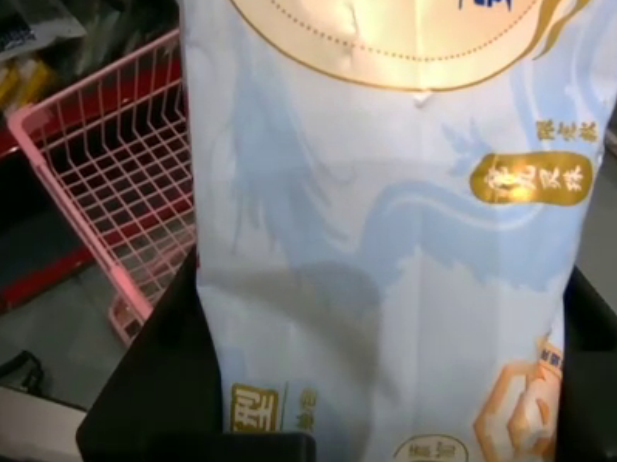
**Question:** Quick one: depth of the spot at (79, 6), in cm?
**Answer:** It's roughly 87.1 centimeters from the lens.

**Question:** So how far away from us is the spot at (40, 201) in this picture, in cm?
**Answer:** It's about 118.0 centimeters away.

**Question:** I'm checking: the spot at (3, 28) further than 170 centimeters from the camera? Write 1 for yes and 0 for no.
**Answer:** 0

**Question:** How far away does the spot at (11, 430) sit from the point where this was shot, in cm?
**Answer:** Its depth is about 88.6 centimeters.

